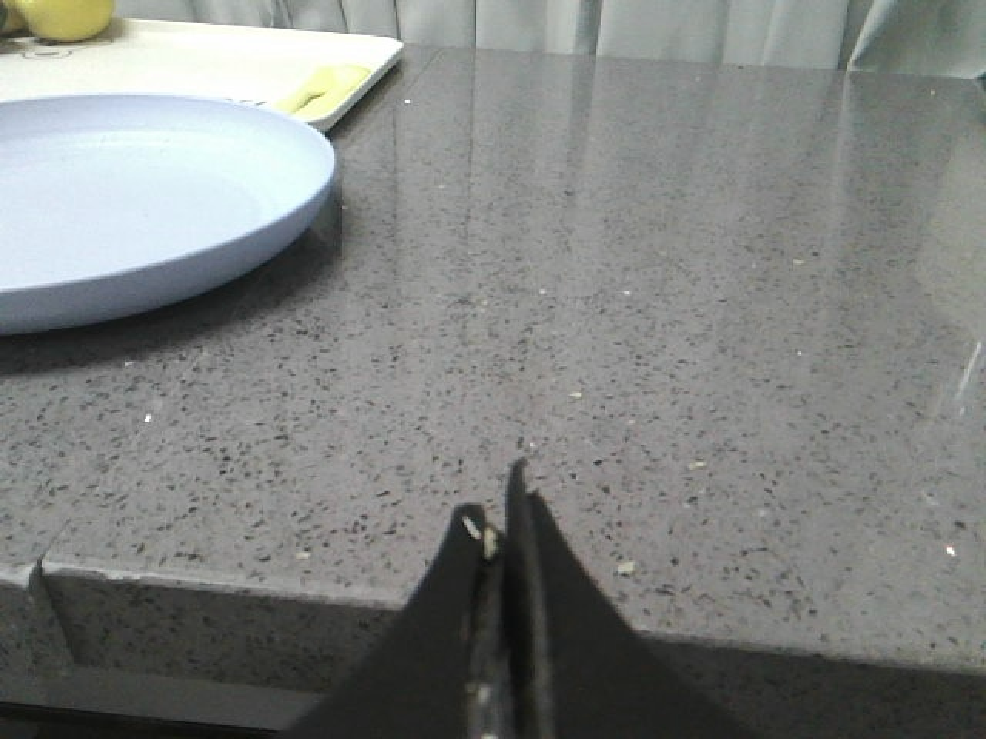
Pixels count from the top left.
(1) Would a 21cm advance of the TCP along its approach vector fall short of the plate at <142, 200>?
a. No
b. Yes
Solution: b
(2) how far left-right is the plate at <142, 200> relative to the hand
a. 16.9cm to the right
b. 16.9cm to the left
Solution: b
